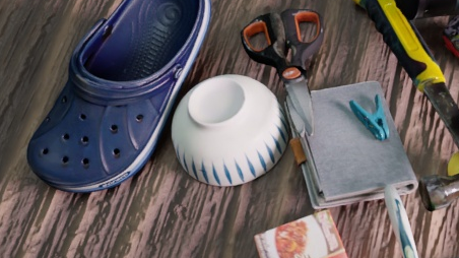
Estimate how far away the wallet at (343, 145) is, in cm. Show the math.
Endpoints: (336, 86), (366, 201)
Real span ~ 11.5 cm
Span in the image = sqrt((366 - 336)**2 + (201 - 86)**2) = 119 px
Focal length ~ 930 px
Distance from the camera = focal length * real span / span in the image = 930 * 11.5 / 119 = 89.9 cm
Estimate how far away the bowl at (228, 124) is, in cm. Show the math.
Endpoints: (170, 133), (287, 133)
Real span ~ 11.5 cm
Span in the image = 287 - 170 = 117 px
Distance from the camera = focal length * real span / span in the image = 930 * 11.5 / 117 = 91.4 cm
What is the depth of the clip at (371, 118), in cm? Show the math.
Endpoints: (376, 94), (386, 139)
Real span ~ 4.4 cm
Span in the image = sqrt((386 - 376)**2 + (139 - 94)**2) = 46 px
Distance from the camera = focal length * real span / span in the image = 930 * 4.4 / 46 = 89.0 cm
